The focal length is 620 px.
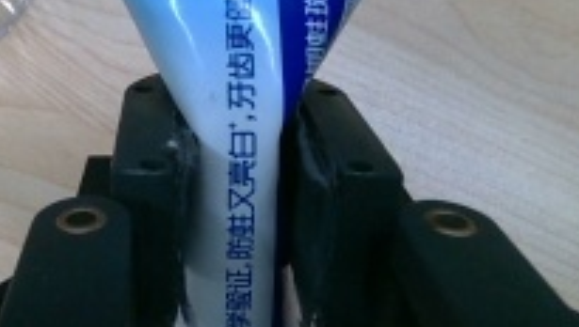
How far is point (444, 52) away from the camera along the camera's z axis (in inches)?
8.34

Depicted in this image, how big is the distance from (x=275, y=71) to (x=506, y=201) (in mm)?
141

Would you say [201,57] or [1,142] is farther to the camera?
[1,142]

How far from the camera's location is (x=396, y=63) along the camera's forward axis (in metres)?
0.21

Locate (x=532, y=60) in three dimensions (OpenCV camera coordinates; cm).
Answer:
(7.8, -3.4, 21.5)

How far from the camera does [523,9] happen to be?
21.8 cm

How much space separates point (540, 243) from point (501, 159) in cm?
2.7

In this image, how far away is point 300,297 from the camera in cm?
9.0

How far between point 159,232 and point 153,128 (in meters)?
0.02

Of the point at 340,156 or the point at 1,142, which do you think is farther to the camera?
the point at 1,142

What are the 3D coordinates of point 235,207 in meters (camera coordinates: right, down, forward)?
(-0.008, 0.006, 0.088)

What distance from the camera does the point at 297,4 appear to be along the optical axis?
0.266 ft

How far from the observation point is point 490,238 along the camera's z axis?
0.251 feet

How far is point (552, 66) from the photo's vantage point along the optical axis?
0.21 meters

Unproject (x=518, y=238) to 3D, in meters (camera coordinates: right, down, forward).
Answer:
(0.067, 0.022, 0.203)

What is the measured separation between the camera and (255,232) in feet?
0.29

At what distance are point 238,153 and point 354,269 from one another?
0.84 inches

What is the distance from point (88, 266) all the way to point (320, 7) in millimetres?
45

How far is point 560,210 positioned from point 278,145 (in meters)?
0.15

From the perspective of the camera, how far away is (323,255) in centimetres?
8.2

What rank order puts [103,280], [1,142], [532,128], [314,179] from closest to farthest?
[103,280], [314,179], [1,142], [532,128]

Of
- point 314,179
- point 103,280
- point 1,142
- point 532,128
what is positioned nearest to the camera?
point 103,280

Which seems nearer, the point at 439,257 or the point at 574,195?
the point at 439,257
